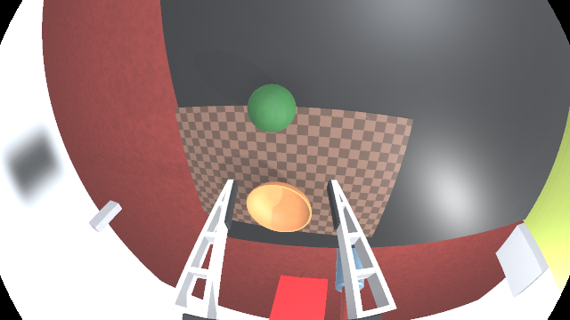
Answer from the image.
Taken left-right from the claw, the bowl at 279,206 is located 0.9 cm left.
The camera sees the ball at 272,108 at a depth of 20.7 cm.
Measured left/right from the fingertips, the ball at 272,108 sits 1.2 cm left.
In the pointing direction, the distance still to close between the jaws and the surface at 222,60 is 19.4 cm.
